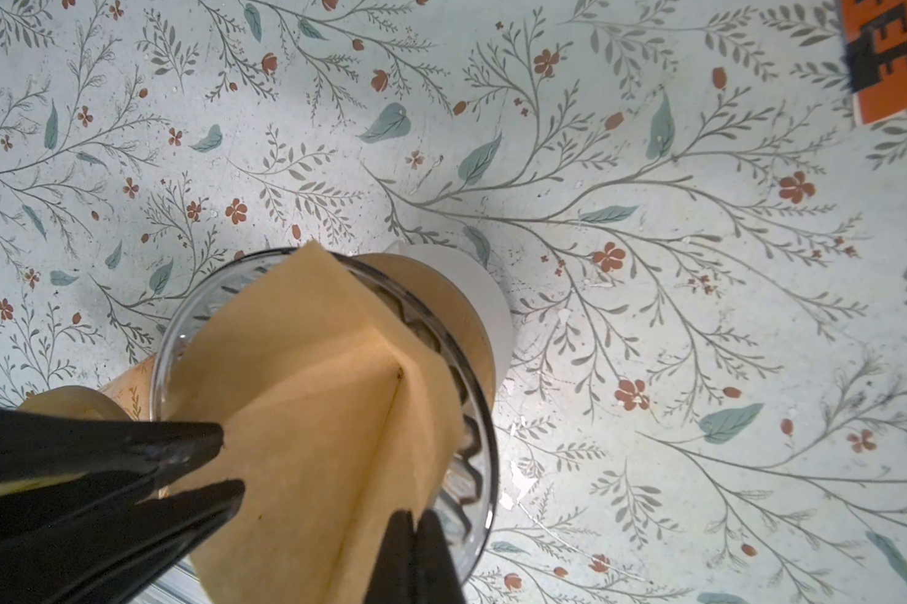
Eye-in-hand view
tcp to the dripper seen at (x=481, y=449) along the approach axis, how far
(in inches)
Approx. 0.5 inches
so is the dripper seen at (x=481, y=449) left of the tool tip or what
No
